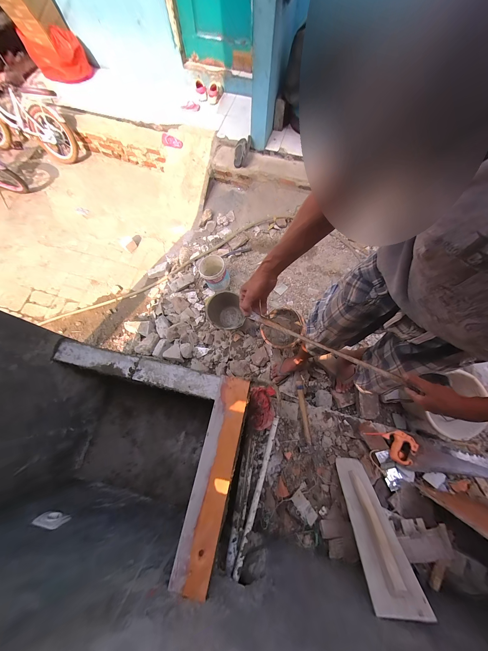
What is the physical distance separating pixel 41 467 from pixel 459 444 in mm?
1791

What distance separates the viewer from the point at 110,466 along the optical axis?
0.970 m

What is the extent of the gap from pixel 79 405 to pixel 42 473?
24.0 centimetres

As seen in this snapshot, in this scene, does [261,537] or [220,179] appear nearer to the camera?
[261,537]

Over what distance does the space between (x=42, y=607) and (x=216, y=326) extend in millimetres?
1047

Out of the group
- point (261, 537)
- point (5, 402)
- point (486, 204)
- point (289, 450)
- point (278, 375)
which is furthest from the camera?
point (278, 375)

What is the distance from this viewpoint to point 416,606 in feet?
2.082

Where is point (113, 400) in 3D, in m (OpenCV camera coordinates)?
(-0.673, 0.387, 1.119)

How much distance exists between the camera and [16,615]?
1.344 feet

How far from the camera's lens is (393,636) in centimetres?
59.1

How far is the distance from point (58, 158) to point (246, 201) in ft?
4.947

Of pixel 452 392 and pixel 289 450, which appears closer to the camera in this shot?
pixel 452 392

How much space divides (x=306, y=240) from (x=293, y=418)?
2.996ft

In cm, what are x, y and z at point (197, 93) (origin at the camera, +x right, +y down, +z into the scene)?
(-38.3, -188.6, 176.8)

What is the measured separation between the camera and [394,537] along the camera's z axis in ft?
2.597

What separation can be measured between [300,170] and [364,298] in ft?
5.427

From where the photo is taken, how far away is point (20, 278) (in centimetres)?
158.5

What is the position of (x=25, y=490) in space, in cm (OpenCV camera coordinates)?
(-73.8, 55.6, 73.3)

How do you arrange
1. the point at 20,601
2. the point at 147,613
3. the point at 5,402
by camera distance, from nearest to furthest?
the point at 20,601
the point at 147,613
the point at 5,402

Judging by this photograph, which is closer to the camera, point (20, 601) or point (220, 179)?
point (20, 601)

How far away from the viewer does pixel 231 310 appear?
4.705 feet

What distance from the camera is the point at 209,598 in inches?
21.78

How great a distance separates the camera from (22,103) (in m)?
1.435
